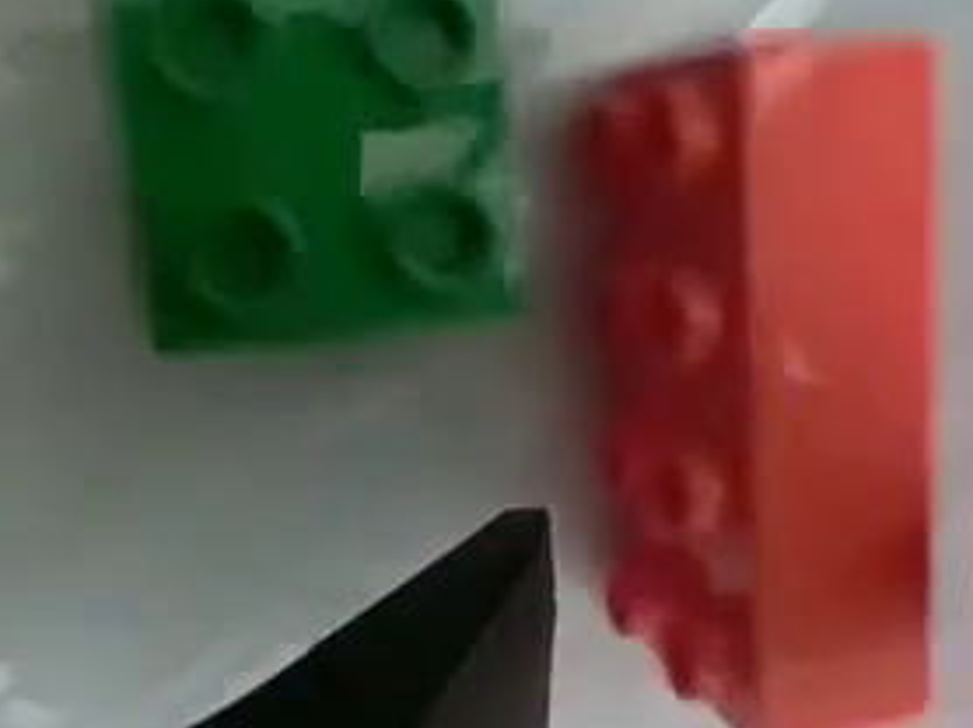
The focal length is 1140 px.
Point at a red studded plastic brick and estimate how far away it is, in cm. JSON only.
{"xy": [768, 379], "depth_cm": 10.5}
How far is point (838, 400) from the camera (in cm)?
10.8
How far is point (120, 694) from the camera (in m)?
0.11
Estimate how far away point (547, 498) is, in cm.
12.9
